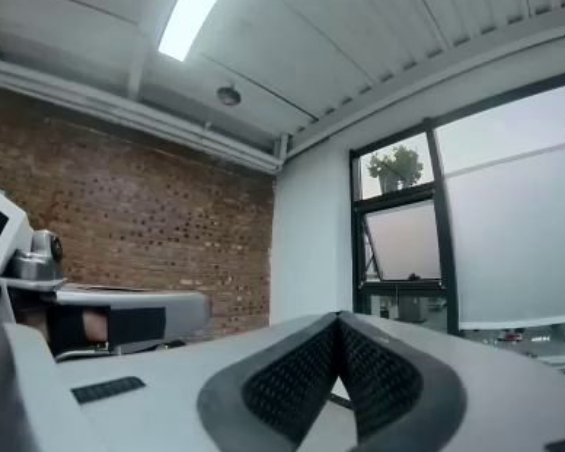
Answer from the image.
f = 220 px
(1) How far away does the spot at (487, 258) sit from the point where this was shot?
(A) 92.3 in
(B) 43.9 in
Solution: B
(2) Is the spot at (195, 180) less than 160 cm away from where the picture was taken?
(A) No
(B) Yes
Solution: A
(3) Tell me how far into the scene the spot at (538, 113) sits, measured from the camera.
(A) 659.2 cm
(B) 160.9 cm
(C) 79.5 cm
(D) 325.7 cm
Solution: C
